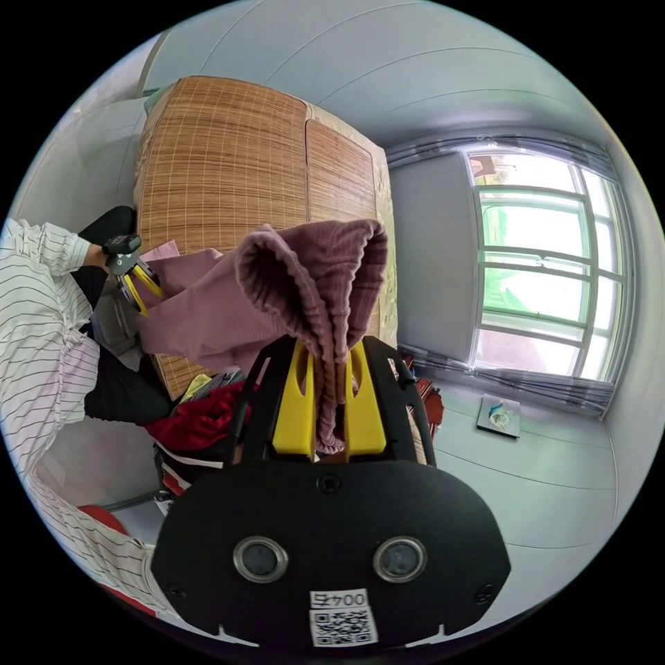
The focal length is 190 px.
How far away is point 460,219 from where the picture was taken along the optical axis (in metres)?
1.878

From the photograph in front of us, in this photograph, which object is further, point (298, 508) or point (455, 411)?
point (455, 411)

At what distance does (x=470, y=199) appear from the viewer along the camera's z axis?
1694mm

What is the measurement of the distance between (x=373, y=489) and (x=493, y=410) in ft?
10.143

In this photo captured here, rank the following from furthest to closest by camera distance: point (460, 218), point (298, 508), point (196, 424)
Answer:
point (460, 218)
point (196, 424)
point (298, 508)

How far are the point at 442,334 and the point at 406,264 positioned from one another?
112.0 centimetres

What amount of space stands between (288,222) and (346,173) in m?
0.743

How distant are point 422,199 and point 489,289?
58.79 inches

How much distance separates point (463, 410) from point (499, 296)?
162.3 cm

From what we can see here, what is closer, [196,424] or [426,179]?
[196,424]

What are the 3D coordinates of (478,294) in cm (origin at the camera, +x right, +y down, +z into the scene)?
(189.3, -59.5, 211.5)

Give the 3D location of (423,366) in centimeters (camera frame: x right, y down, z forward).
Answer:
(140.2, 42.2, 286.9)

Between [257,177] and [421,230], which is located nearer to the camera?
[257,177]

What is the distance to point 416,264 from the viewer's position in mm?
2433

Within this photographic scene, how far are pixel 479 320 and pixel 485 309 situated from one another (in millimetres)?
185

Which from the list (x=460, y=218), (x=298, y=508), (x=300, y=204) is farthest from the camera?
(x=460, y=218)

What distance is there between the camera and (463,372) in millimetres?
2543

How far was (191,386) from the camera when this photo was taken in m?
0.815

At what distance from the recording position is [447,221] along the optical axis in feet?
6.480

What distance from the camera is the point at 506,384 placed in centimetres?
207.9

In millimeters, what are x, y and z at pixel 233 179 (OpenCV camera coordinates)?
(-531, -839, 731)

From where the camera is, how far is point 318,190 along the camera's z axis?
1.096 m

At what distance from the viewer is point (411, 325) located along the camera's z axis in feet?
9.229
